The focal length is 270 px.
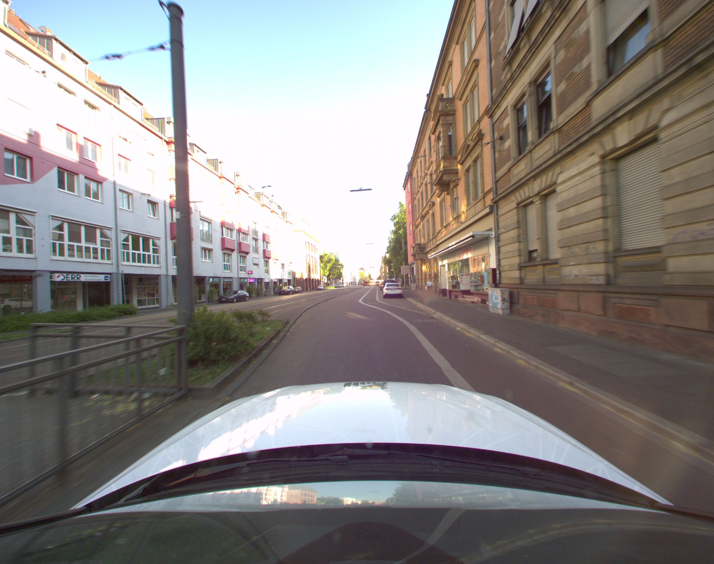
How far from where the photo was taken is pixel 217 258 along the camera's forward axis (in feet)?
108

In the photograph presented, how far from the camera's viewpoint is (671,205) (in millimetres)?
4741

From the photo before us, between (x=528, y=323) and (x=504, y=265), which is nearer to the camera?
(x=528, y=323)

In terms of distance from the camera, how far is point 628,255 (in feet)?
18.9

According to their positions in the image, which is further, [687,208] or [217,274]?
[217,274]

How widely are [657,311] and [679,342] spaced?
646mm

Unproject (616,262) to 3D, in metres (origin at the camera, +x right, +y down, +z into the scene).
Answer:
(5.81, -0.41, 6.10)

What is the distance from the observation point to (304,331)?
8693mm

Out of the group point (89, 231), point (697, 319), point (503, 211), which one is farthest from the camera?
point (89, 231)

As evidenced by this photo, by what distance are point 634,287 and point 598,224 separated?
175 cm

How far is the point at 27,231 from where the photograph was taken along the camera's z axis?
15.7 m

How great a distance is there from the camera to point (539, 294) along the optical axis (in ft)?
28.4

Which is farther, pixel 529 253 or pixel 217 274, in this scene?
pixel 217 274

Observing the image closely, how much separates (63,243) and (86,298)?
30.9 feet

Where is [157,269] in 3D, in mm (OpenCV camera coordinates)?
(-18319, -963, 23883)

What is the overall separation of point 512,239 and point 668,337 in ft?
20.0

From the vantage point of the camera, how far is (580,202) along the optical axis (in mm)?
6813

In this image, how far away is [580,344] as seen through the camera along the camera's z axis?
5574 millimetres

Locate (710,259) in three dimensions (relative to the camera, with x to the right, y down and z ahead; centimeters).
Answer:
(553, -32, 425)

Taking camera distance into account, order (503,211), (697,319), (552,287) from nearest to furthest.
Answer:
(697,319) → (552,287) → (503,211)

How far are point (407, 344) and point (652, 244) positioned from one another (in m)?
5.43

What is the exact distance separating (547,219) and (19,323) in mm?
23516

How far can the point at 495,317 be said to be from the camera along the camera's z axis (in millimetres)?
9616
